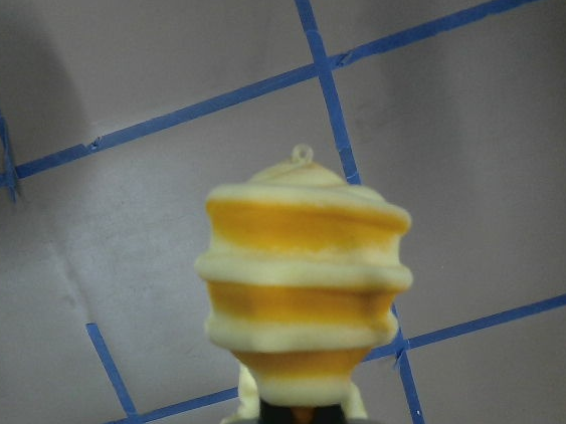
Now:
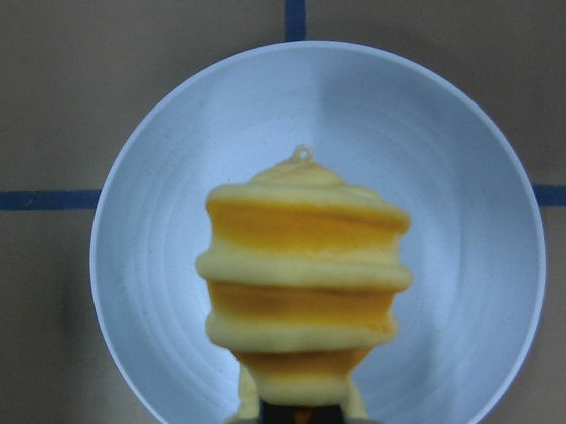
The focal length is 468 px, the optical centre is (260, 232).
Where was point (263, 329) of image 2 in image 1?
moved
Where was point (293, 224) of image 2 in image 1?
moved
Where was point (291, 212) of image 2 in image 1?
moved
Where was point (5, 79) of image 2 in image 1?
out of view
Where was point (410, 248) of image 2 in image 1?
[99, 180]
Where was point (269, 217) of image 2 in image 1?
moved
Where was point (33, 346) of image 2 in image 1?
out of view
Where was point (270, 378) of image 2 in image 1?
moved
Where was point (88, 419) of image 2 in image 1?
out of view
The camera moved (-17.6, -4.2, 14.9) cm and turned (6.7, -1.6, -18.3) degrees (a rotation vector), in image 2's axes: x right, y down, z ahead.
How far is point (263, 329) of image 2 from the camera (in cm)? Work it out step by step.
Same point in image 1: it moved, so can't triangulate
Depth ≈ 12.0 cm
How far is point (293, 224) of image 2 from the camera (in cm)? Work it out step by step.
Same point in image 1: it moved, so can't triangulate
Depth ≈ 12.0 cm
